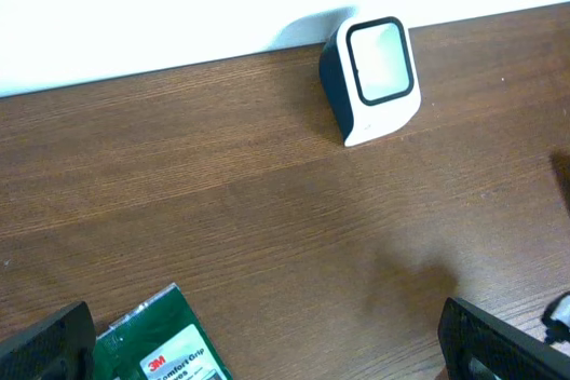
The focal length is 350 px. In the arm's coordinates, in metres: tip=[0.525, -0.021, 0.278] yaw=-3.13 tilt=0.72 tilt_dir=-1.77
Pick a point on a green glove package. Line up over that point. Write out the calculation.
Green glove package: at (171, 356)
Going straight down, the gripper lands at: (217, 290)
Gap right in the image ≈ -0.043 m
Gap up in the image ≈ -0.063 m
Image right, in the arm's axes = (cos(yaw), sin(yaw)) = (cos(-3.13), sin(-3.13)) = (-1.000, -0.012)
Image up, in the arm's axes = (-sin(yaw), cos(yaw)) = (0.012, -1.000)
Move = gap right · image right + gap up · image up = -0.043 · (-1.000, -0.012) + (-0.063) · (0.012, -1.000) = (0.042, 0.064) m
Target = tip + move = (0.525, -0.021) + (0.042, 0.064) = (0.567, 0.043) m
Distance to move = √(0.042² + 0.064²) = 0.077 m
Lined up to begin with (within 0.02 m)? 0.077 ≥ 0.02, so no
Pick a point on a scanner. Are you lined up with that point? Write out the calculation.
Scanner: at (376, 75)
Going straight down, the gripper lands at: (217, 290)
Gap right in the image ≈ 0.154 m
Gap up in the image ≈ 0.223 m
Image right, in the arm's axes = (cos(yaw), sin(yaw)) = (cos(-3.13), sin(-3.13)) = (-1.000, -0.012)
Image up, in the arm's axes = (-sin(yaw), cos(yaw)) = (0.012, -1.000)
Move = gap right · image right + gap up · image up = 0.154 · (-1.000, -0.012) + 0.223 · (0.012, -1.000) = (-0.151, -0.225) m
Target = tip + move = (0.525, -0.021) + (-0.151, -0.225) = (0.374, -0.246) m
Distance to move = √((-0.151)² + (-0.225)²) = 0.271 m
Lined up (within 0.02 m)? 0.271 ≥ 0.02, so no
